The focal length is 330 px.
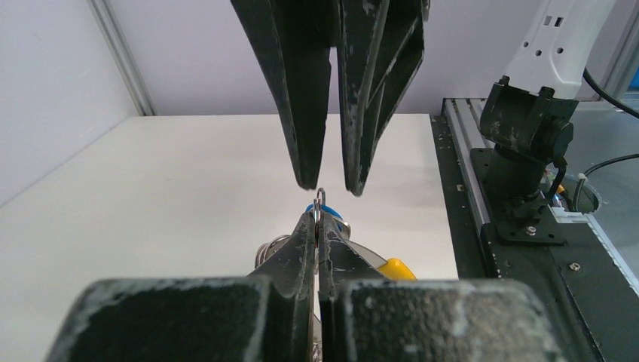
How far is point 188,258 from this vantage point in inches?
15.77

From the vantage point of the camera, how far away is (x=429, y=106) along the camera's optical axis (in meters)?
0.707

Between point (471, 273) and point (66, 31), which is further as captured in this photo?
point (66, 31)

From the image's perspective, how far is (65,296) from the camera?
1.213ft

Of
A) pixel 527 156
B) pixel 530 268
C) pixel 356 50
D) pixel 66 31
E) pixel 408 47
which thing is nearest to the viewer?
pixel 356 50

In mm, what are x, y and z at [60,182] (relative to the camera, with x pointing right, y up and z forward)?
(-463, 3, 568)

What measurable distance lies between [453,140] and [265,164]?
0.335 meters

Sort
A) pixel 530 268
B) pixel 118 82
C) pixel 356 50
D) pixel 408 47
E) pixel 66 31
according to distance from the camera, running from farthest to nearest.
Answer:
pixel 118 82, pixel 66 31, pixel 530 268, pixel 408 47, pixel 356 50

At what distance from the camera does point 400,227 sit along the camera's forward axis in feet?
1.348

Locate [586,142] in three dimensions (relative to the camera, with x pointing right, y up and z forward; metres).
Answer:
(0.426, 0.067, 0.518)

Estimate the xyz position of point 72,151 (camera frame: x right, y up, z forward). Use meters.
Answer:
(-0.497, 0.065, 0.640)

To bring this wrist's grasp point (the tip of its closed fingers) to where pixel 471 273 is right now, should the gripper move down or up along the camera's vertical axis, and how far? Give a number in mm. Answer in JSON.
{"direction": "down", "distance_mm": 82}

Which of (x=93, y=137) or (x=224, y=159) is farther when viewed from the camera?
(x=93, y=137)

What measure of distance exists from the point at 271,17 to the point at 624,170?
1.827ft

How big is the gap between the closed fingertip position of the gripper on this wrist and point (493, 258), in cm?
28.7

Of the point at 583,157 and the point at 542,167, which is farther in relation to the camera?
the point at 583,157

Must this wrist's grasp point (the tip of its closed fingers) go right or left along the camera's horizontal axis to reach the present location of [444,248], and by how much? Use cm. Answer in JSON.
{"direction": "right", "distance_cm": 14.5}

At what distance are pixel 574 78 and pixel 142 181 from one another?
609 millimetres

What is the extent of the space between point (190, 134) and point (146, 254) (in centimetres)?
32.8

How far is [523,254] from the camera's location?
35.4 cm

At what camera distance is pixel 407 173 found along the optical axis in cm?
49.9

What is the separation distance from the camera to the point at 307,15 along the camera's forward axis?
134 millimetres

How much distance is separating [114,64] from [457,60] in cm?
74.5

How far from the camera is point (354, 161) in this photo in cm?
13.3

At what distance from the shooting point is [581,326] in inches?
11.34

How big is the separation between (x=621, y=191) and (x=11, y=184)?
0.917 m

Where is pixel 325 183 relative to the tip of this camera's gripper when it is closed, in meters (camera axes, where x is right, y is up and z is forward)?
(0.008, 0.017, 0.347)
